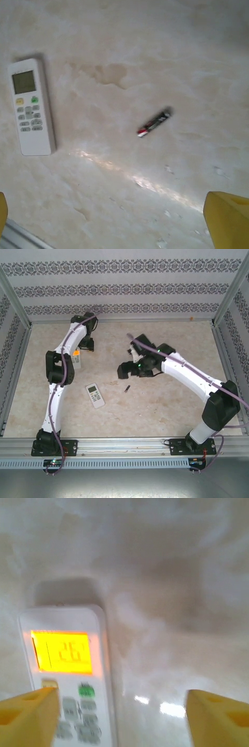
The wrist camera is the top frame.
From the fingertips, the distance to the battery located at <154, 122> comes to 15.6 centimeters.
